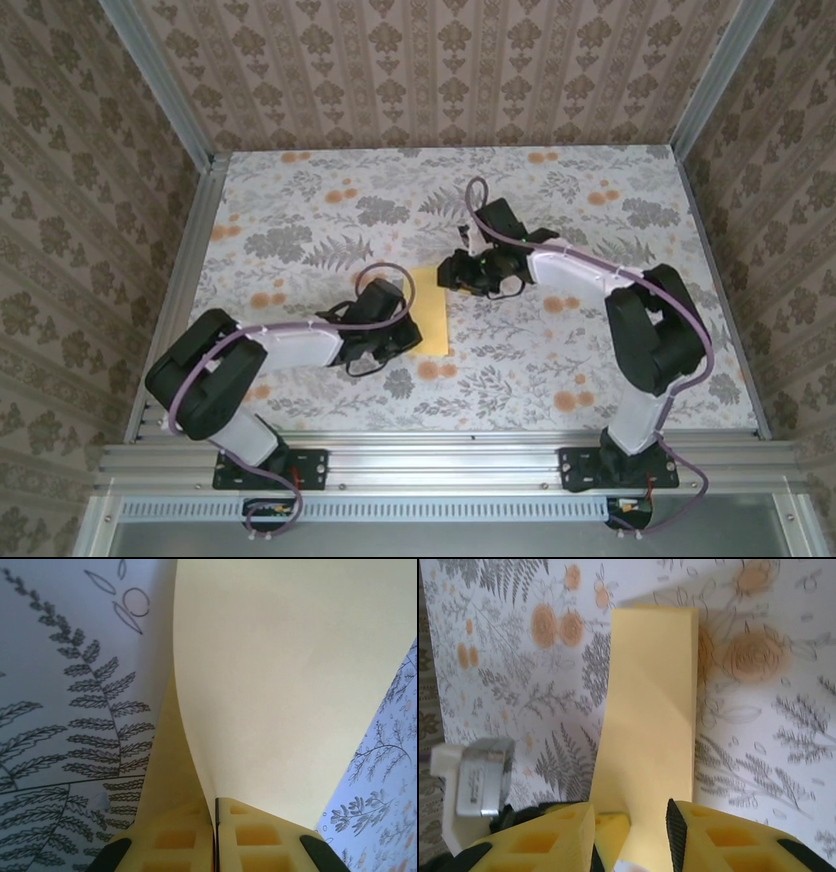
The upcurled yellow paper sheet at (280, 689) has a depth from the camera of 10 centimeters.
The z-distance from the camera to the surface at (277, 780) is 11 centimeters.
In camera coordinates, the surface at (131, 716) has a depth of 8 centimeters.
The vector from the surface at (328, 618) to the upcurled yellow paper sheet at (280, 689) has a length of 4 centimeters.
The surface at (127, 700) is at a depth of 7 centimeters.
A string stretched from the surface at (127, 700) to the surface at (3, 764) would measure 3 centimeters.
The estimated depth of the surface at (293, 715) from the camera is 11 centimeters.
